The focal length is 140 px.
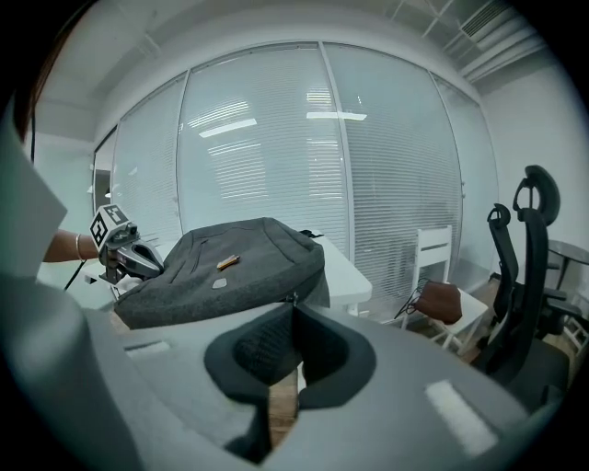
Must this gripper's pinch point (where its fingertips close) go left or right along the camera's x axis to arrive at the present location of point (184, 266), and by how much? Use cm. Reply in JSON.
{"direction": "left", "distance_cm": 22.8}

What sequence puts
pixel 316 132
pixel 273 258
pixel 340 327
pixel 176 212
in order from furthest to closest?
pixel 176 212 > pixel 316 132 > pixel 273 258 > pixel 340 327

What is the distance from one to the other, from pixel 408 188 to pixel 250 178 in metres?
0.973

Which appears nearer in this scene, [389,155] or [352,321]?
[352,321]

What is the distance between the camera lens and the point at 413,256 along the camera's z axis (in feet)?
2.620

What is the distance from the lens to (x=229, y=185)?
74.2cm

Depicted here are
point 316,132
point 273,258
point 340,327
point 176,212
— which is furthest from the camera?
point 176,212

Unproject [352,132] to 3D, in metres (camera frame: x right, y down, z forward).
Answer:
(0.335, -0.611, 0.667)

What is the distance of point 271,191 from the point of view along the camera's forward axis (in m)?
0.747

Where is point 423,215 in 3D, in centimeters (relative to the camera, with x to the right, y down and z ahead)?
(87.5, -14.0, 74.5)

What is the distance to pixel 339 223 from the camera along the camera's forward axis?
0.772 m

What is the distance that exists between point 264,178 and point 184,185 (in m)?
0.557

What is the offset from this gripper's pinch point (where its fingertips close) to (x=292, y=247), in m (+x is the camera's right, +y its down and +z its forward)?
(0.000, -0.031, 0.149)

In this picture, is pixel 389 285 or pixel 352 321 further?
pixel 389 285

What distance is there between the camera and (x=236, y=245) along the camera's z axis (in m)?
0.332

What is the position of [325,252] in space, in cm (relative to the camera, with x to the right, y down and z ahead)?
(7.7, 4.3, 35.7)

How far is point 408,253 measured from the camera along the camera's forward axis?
31.34 inches

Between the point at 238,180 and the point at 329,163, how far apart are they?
52.7cm

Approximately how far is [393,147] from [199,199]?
1.263 m

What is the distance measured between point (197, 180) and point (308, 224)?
751mm

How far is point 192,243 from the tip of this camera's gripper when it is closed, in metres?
0.372

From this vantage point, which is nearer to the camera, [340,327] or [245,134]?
[340,327]

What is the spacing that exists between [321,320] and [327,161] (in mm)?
803

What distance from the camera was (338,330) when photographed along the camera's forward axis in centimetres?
6.5

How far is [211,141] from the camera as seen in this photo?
69.0 cm

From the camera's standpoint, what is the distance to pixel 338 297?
176mm

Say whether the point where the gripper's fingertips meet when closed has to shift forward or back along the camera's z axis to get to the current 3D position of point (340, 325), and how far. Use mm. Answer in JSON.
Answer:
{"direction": "back", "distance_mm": 37}
